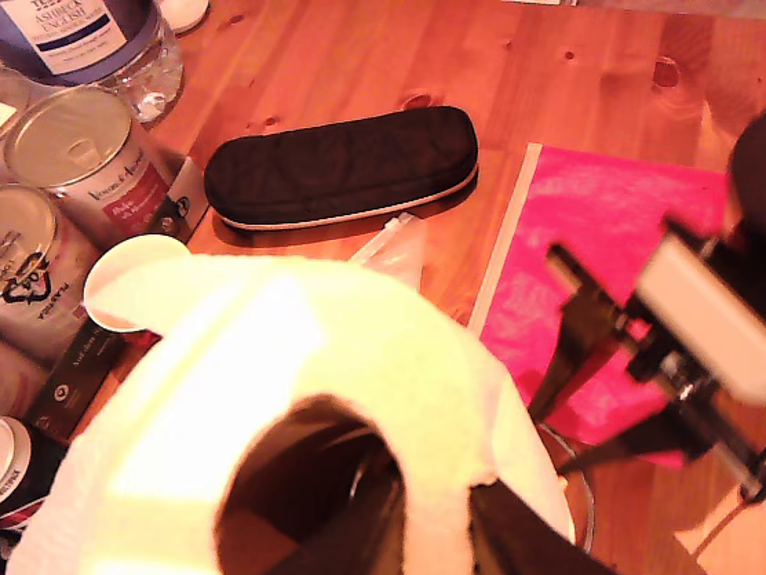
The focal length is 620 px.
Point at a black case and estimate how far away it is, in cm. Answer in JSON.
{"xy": [342, 166], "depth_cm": 52.6}
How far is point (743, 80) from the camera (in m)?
0.570
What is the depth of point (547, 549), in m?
0.091
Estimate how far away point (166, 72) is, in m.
0.630
